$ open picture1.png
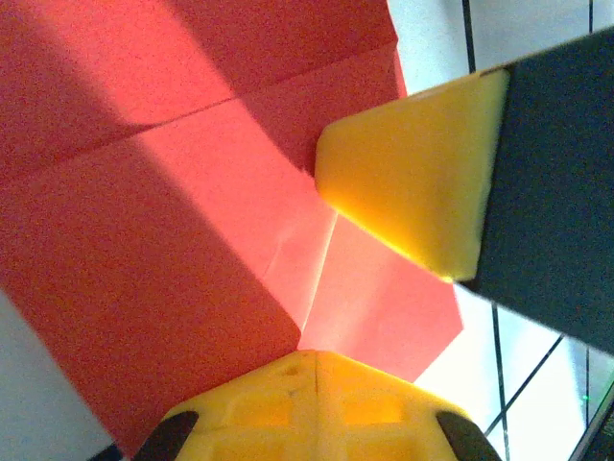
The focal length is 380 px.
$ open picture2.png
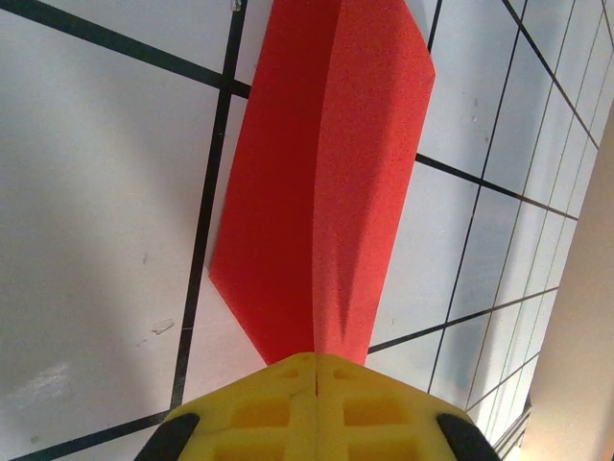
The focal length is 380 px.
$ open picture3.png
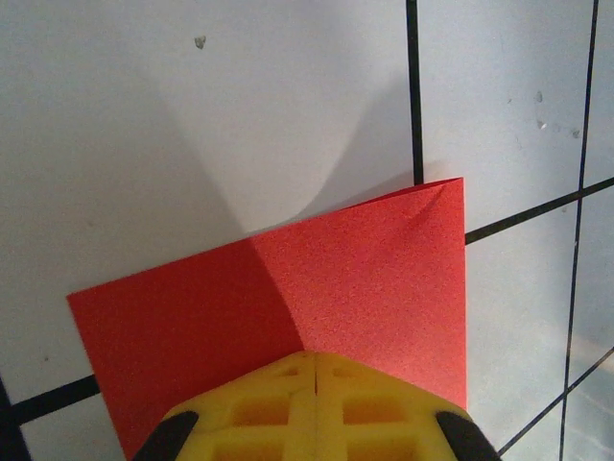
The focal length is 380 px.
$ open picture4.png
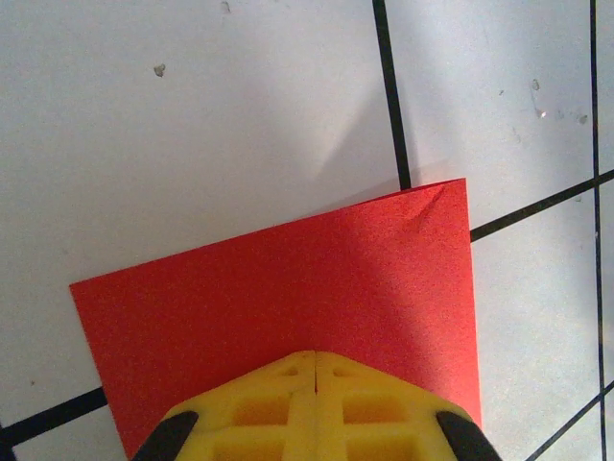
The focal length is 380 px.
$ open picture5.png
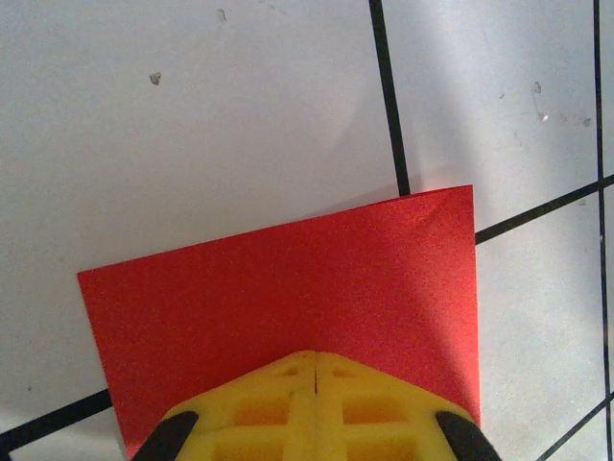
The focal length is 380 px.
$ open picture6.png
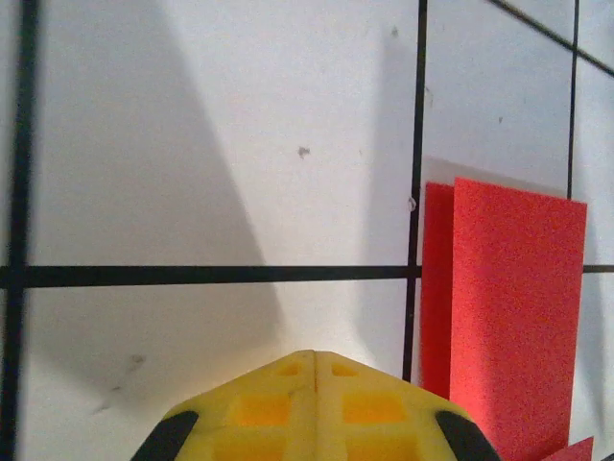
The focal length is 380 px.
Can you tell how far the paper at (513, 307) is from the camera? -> 141 mm.
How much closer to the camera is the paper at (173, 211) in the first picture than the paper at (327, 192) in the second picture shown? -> 59 mm.
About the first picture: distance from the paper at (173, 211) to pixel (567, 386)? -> 250 mm.
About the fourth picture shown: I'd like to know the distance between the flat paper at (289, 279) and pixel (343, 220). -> 19 mm.
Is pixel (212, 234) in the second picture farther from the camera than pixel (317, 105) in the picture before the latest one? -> Yes.
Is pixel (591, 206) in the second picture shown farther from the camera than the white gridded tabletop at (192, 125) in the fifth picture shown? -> Yes.
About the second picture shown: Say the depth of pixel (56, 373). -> 90 mm.
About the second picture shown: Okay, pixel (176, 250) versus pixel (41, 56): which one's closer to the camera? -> Pixel (41, 56).
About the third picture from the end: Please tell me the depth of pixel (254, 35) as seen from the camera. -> 79 mm.
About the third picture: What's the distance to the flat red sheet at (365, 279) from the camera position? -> 95 mm.
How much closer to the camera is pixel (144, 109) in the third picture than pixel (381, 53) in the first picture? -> 30 mm.
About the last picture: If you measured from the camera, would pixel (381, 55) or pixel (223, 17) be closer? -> Pixel (223, 17).
